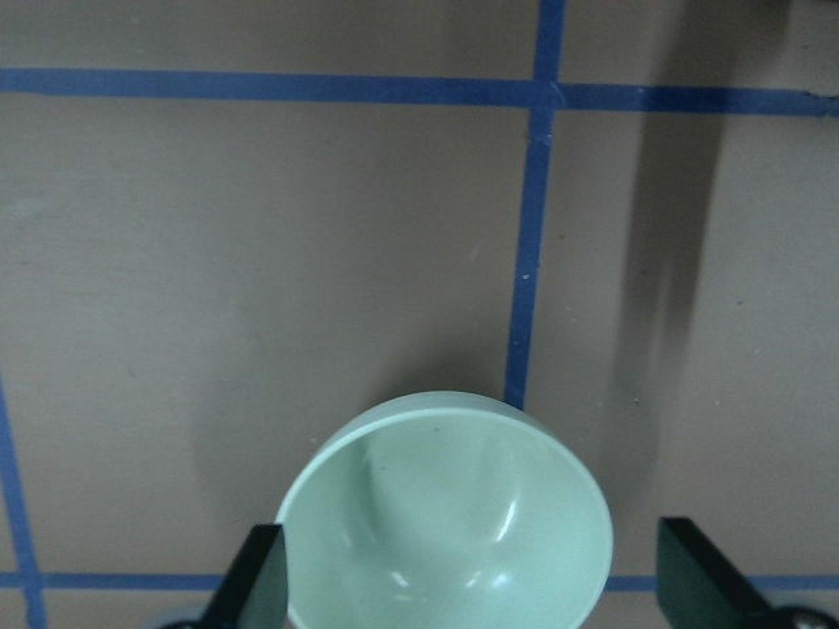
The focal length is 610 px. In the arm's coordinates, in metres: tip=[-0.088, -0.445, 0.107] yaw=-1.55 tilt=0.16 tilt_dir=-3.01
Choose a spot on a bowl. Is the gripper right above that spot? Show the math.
Bowl: pixel (443, 514)
Going straight down, the gripper lands at: (443, 373)
Gap right in the image: about -0.001 m
Gap up in the image: about -0.073 m
Image right, in the arm's axes = (cos(yaw), sin(yaw)) = (cos(-1.55), sin(-1.55)) = (0.021, -1.000)
Image up, in the arm's axes = (-sin(yaw), cos(yaw)) = (1.000, 0.021)
Move = gap right * image right + gap up * image up = -0.001 * (0.021, -1.000) + (-0.073) * (1.000, 0.021) = (-0.073, -0.001) m
New position = tip + move = (-0.088, -0.445) + (-0.073, -0.001) = (-0.161, -0.446) m
Length of the move = sqrt((-0.073)^2 + (-0.001)^2) = 0.073 m
Lined up (within 0.02 m)? 0.073 >= 0.02, so no
